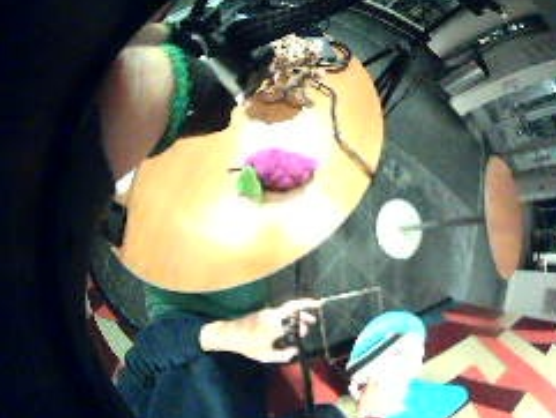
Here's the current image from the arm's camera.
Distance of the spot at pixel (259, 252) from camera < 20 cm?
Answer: no
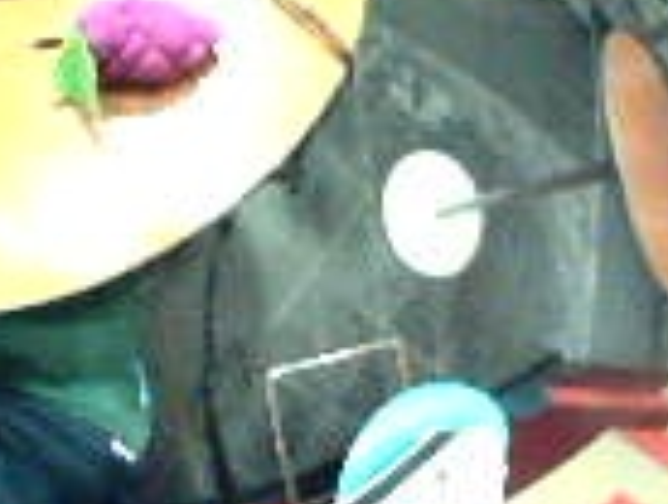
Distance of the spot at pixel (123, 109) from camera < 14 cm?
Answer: no
